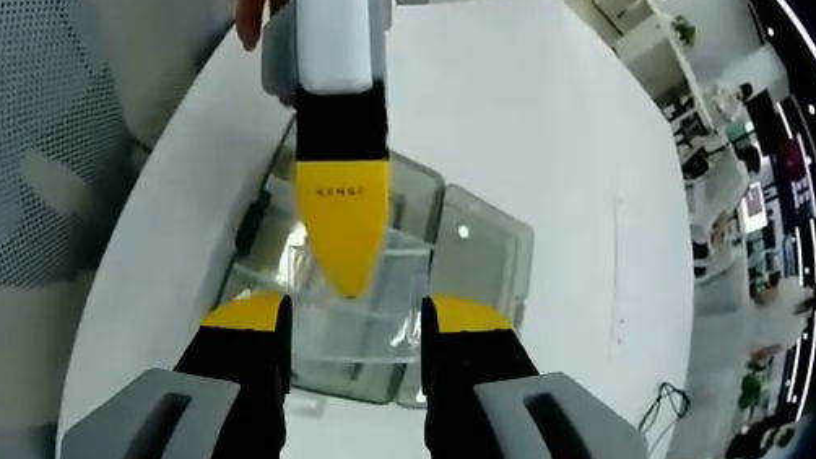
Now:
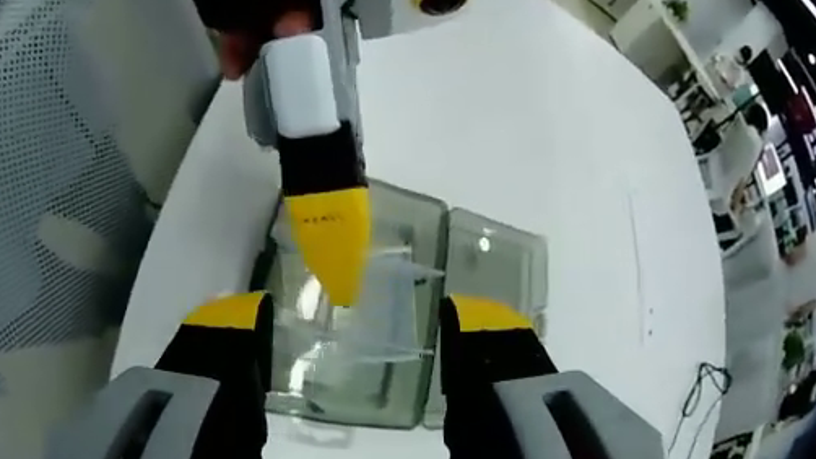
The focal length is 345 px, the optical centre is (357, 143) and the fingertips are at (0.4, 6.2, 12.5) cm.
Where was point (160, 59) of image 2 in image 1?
[169, 1]
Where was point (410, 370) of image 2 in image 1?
[388, 343]
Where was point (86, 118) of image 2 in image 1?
[88, 48]
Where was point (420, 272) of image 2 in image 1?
[409, 243]
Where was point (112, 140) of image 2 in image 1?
[111, 75]
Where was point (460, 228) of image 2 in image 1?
[454, 205]
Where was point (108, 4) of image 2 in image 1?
out of view
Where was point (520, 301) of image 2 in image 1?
[502, 287]
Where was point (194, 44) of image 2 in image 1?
out of view
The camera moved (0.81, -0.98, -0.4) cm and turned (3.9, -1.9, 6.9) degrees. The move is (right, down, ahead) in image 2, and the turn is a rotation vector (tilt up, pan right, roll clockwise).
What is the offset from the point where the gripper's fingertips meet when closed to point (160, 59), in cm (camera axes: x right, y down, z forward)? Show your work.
Match in image 1: (169, 1)
Lens distortion: too large to triangulate
Depth by eye ≈ 22.8 cm
Right of the camera ≈ -15.1 cm
Down from the camera ≈ -6.5 cm
From the fingertips = (right, down, depth) - fingertips = (-15.1, -6.5, 22.8) - (0.4, 6.2, 12.5) = (-15.5, -12.7, 10.3) cm
Between the fingers? no
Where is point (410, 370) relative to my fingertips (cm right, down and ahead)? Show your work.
Match in image 1: (388, 343)
Lens distortion: too large to triangulate
Depth by eye ≈ 19.0 cm
Right of the camera ≈ 3.5 cm
Down from the camera ≈ 14.9 cm
From the fingertips = (right, down, depth) - fingertips = (3.5, 14.9, 19.0) - (0.4, 6.2, 12.5) = (3.1, 8.7, 6.5) cm
Between the fingers? no
